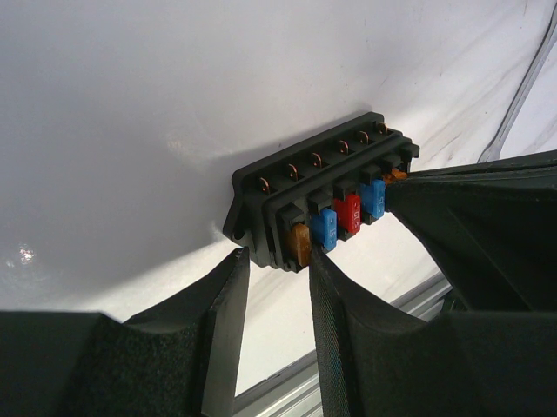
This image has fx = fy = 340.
Along the approach axis only, how far from the fingertips to the fuse at pixel (324, 223)? Use a full sentence. Looking down the gripper's axis, the fingertips are behind the fuse at pixel (324, 223) by 8 mm.
How far to the left or right of where the gripper is pointing is the fuse at pixel (324, 223)? Use a full sentence. Laterally, the fuse at pixel (324, 223) lies away from the gripper tips by 26 mm to the right.
